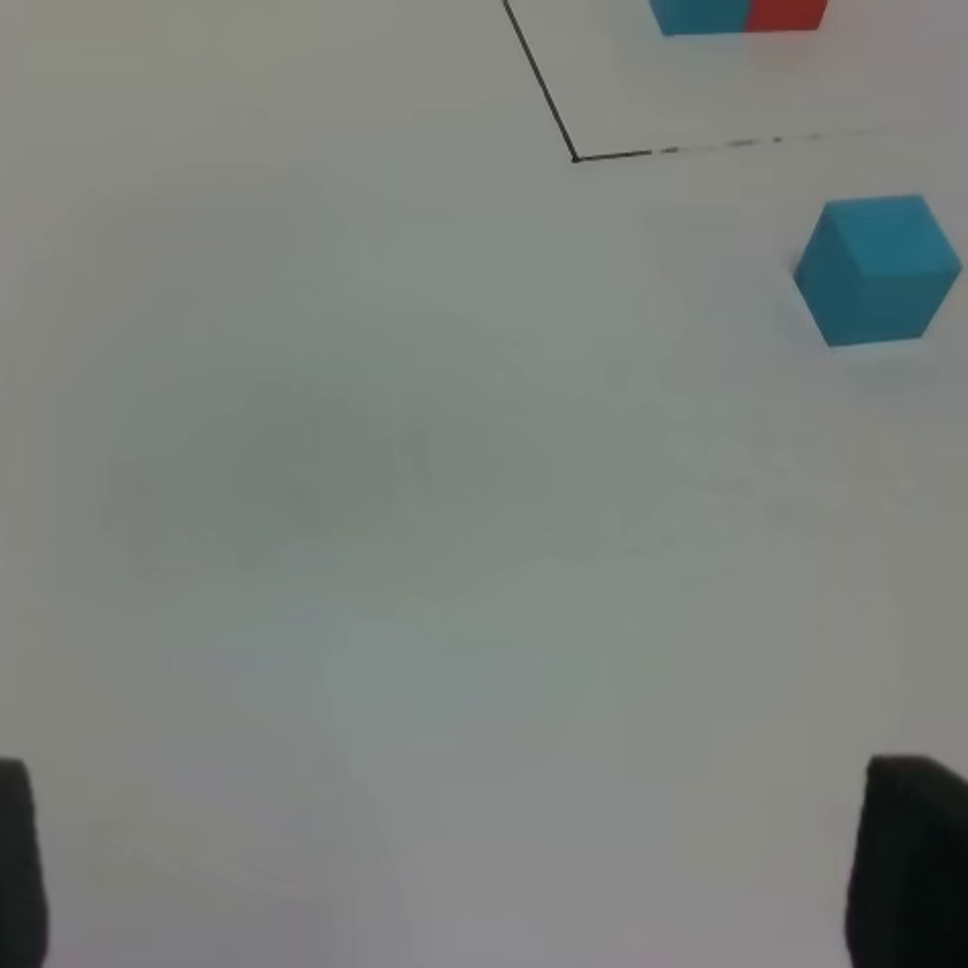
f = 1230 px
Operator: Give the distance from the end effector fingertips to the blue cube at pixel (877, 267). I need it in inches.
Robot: 14.7 inches, roughly.
